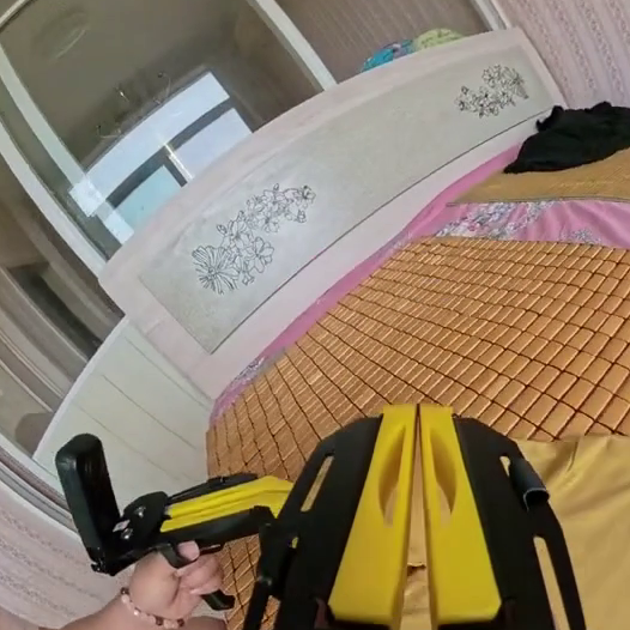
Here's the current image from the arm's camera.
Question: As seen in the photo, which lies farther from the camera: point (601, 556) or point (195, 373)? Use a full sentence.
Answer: Of point (601, 556) and point (195, 373), the camera is farther from point (195, 373).

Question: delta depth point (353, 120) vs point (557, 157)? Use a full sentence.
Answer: The front-to-back separation from point (557, 157) back to point (353, 120) is 0.203 m.

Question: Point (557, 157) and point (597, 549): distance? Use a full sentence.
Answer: The 3D distance between point (557, 157) and point (597, 549) comes to 0.988 m.

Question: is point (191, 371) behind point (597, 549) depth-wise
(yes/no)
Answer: Yes

